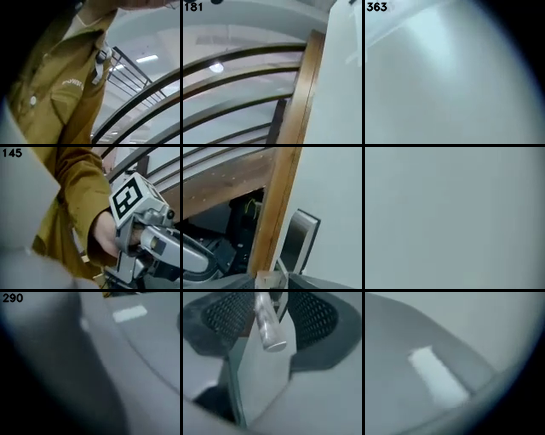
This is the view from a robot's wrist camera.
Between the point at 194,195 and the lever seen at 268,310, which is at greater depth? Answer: That would be the point at 194,195.
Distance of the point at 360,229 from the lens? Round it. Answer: Looks like 11 centimeters.
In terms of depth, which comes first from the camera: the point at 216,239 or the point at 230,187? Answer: Closer: the point at 230,187
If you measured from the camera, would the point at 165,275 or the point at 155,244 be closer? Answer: Looks like the point at 155,244.
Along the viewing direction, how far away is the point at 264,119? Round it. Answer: Close to 172 centimeters.
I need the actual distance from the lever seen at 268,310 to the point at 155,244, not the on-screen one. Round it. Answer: Around 17 centimeters.
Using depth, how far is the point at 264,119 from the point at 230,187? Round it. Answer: Looks like 168 centimeters.
